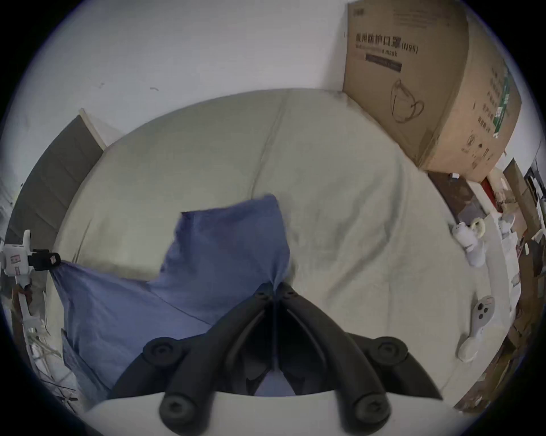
[INFO] range to point x=362, y=135: 33.4cm
[INFO] estimated depth of point x=264, y=263: 17.9cm
[INFO] 3D distance between point x=200, y=94 and point x=362, y=135: 72.3cm
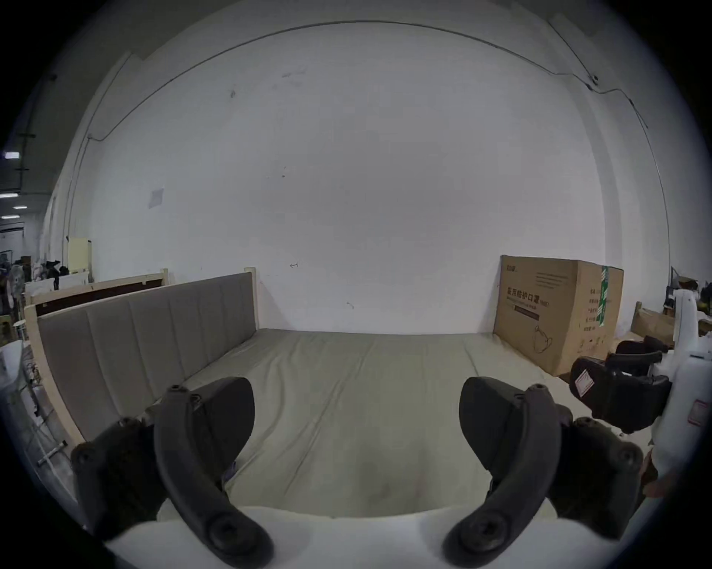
[INFO] range to point x=401, y=176: 105.5cm
[INFO] estimated depth of point x=316, y=316: 120.4cm
[INFO] 3D distance between point x=316, y=316 and point x=424, y=432: 88.7cm
